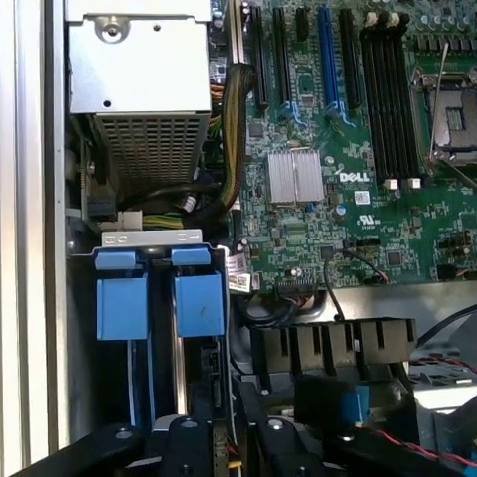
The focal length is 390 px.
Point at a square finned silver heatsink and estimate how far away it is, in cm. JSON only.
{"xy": [296, 169], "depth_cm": 31.4}
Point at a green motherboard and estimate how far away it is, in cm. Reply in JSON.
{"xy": [439, 228], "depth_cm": 32.9}
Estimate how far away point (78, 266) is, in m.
0.169
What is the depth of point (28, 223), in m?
0.327
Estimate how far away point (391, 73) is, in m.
0.338
